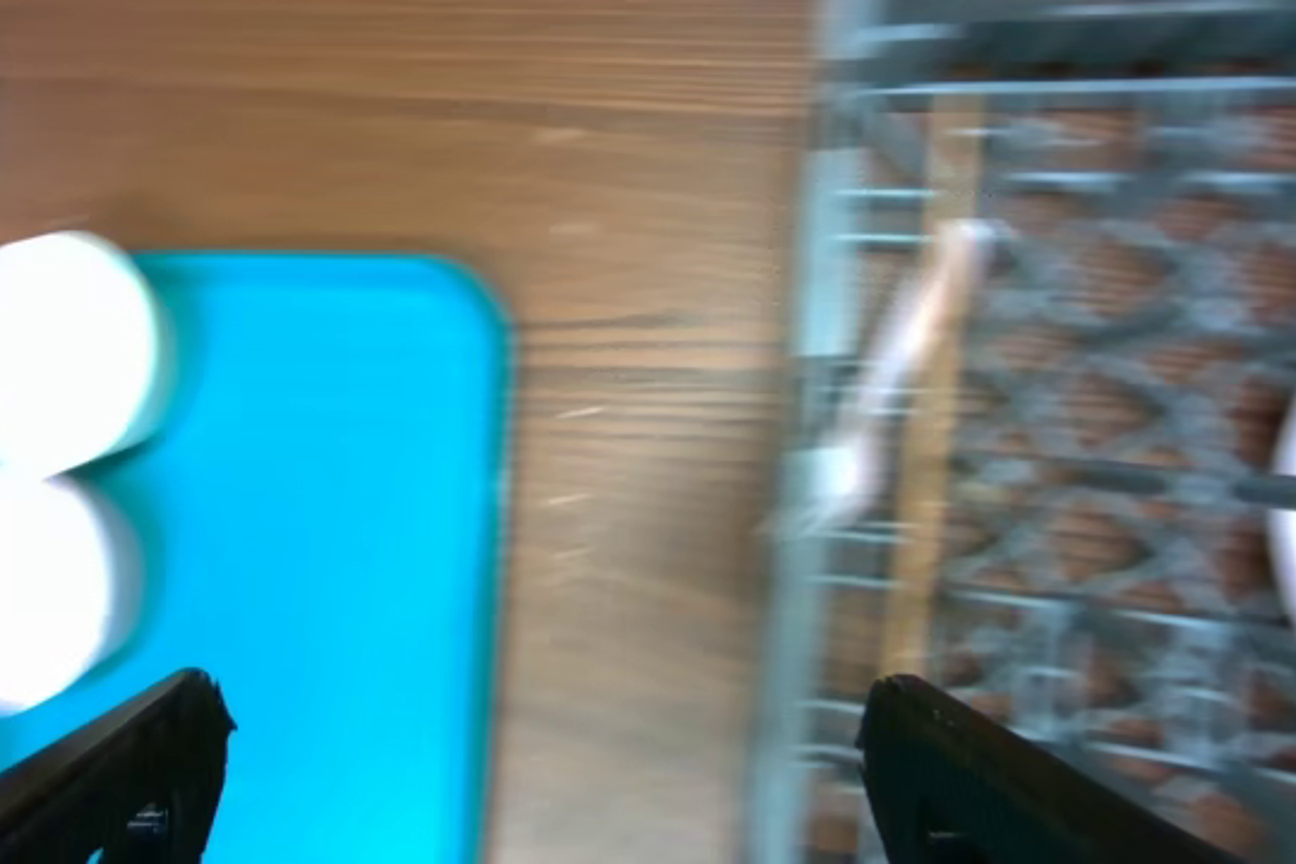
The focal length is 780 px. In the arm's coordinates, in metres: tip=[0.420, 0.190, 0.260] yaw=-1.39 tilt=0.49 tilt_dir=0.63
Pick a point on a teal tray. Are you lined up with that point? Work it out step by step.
Teal tray: at (306, 493)
Spot straight below the gripper: (675, 512)
Offset right in the image ≈ -0.186 m
Offset up in the image ≈ 0.004 m
Image right, in the arm's axes = (cos(yaw), sin(yaw)) = (cos(-1.39), sin(-1.39)) = (0.180, -0.984)
Image up, in the arm's axes = (-sin(yaw), cos(yaw)) = (0.984, 0.180)
Move = offset right × image right + offset up × image up = -0.186 × (0.180, -0.984) + 0.004 × (0.984, 0.180) = (-0.030, 0.184) m
New position = tip + move = (0.420, 0.190) + (-0.030, 0.184) = (0.390, 0.374) m
Length of the move = √((-0.030)² + 0.184²) = 0.186 m
Lined up (within 0.02 m)? 0.186 ≥ 0.02, so no
